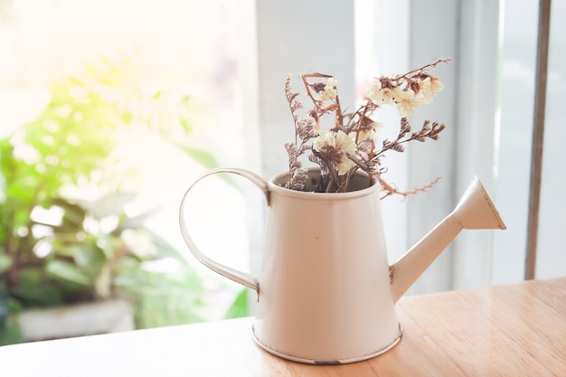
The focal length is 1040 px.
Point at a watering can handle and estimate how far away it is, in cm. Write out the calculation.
Location: (200, 254)
Edges: (222, 167), (222, 275)
Size in the image = 275 - 167 = 108 px
True size: about 6.7 cm
Depth = focal length * true size / size in the image = 1040 * 6.7 / 108 = 64.5 cm
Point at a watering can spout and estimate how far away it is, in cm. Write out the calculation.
Location: (444, 235)
Edges: (391, 285), (488, 197)
Size in the image = sqrt((488 - 391)^2 + (285 - 197)^2) = 131 px
True size: about 8.1 cm
Depth = focal length * true size / size in the image = 1040 * 8.1 / 131 = 64.3 cm
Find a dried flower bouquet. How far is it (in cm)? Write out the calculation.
Location: (355, 127)
Edges: (290, 158), (442, 86)
Size in the image = sqrt((442 - 290)^2 + (158 - 86)^2) = 168 px
True size: about 10.0 cm
Depth = focal length * true size / size in the image = 1040 * 10.0 / 168 = 61.9 cm
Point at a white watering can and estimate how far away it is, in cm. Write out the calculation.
Location: (336, 268)
Edges: (212, 268), (504, 225)
Size in the image = sqrt((504 - 212)^2 + (268 - 225)^2) = 295 px
True size: about 17.8 cm
Depth = focal length * true size / size in the image = 1040 * 17.8 / 295 = 62.8 cm
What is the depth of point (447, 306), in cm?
70.5
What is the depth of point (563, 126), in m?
0.943
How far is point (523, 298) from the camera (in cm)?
71.4
